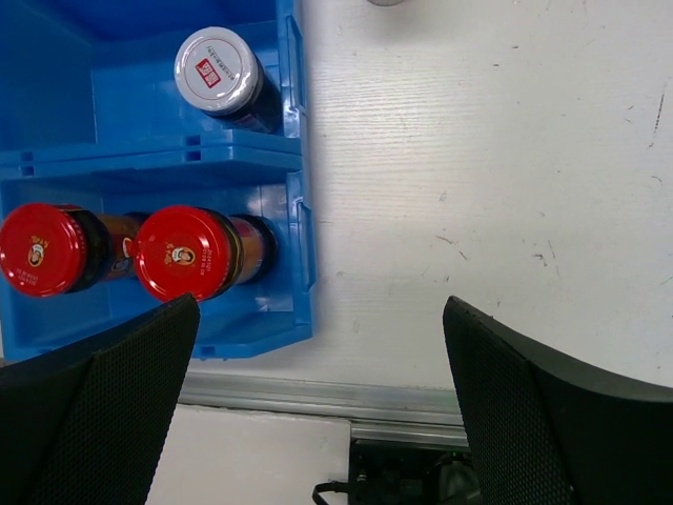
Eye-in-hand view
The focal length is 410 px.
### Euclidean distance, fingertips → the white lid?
Straight-line range from the fingertips to the white lid: 232 millimeters.

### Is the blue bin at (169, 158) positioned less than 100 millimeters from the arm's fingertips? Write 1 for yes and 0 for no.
0

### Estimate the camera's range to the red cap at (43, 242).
The red cap at (43, 242) is at a depth of 280 millimeters.

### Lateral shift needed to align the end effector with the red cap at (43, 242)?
Compared with the fingertips, the red cap at (43, 242) sits off to the side by 196 millimeters left.

